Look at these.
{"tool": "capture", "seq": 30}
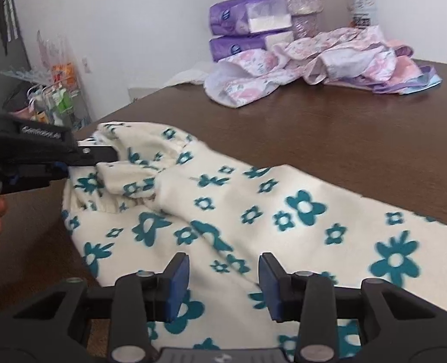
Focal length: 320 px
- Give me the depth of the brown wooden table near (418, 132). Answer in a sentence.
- It's 29.6 cm away.
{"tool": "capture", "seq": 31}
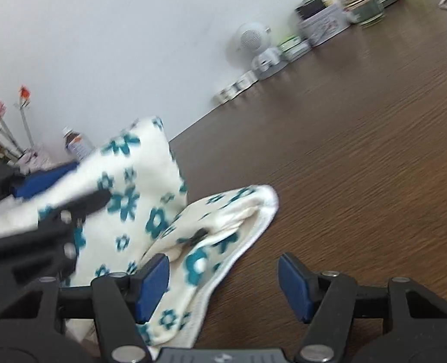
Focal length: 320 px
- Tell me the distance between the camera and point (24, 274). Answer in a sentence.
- It's 13.2 cm away.
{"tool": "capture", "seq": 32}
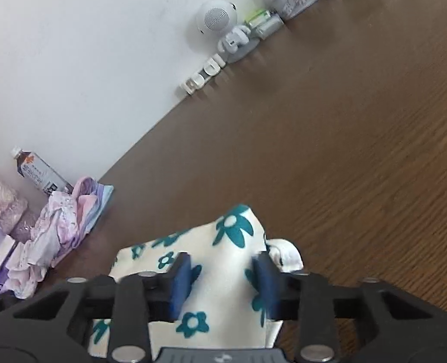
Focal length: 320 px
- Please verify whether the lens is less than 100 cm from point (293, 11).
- Yes
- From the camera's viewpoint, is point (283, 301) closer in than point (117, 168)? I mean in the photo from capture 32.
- Yes
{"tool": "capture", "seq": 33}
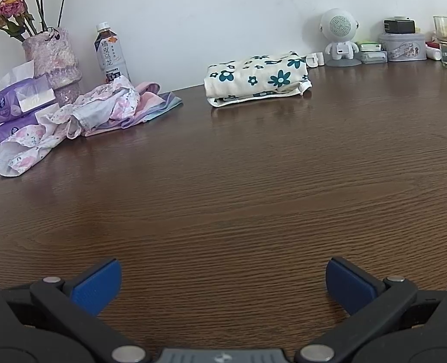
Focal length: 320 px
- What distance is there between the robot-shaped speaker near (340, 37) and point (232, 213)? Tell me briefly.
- Roughly 58.4 cm in a straight line.
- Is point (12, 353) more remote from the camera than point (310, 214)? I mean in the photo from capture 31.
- No
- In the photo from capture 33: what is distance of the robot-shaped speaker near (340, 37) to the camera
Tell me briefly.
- 63.2 cm, roughly.
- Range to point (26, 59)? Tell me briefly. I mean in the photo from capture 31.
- Close to 75.7 cm.
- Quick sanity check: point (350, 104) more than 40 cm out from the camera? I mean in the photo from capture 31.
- No
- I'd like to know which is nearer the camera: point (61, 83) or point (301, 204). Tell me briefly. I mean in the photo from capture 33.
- Point (301, 204).
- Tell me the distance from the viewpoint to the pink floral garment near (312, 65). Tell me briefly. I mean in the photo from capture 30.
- 42.3 cm.
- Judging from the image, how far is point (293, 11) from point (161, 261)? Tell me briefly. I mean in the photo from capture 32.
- Close to 58.8 cm.
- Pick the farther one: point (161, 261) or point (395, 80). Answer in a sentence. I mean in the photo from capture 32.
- Point (395, 80) lies farther out.
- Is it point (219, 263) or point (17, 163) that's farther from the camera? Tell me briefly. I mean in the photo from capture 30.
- Probably point (17, 163).
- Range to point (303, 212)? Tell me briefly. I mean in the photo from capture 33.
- Somewhere near 21.4 cm.
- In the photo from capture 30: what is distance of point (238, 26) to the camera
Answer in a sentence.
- Its depth is about 52.6 cm.
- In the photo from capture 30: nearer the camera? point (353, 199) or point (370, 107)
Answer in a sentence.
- Point (353, 199) is closer to the camera.
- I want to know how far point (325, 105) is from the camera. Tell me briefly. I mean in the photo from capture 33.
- About 41.5 cm.
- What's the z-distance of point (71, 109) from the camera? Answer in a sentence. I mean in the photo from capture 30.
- The camera is 165.6 cm from point (71, 109).
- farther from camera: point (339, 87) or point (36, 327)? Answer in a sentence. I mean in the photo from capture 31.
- Point (339, 87) is further away.
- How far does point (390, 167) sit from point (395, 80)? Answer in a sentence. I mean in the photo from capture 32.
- It's about 9.7 cm.
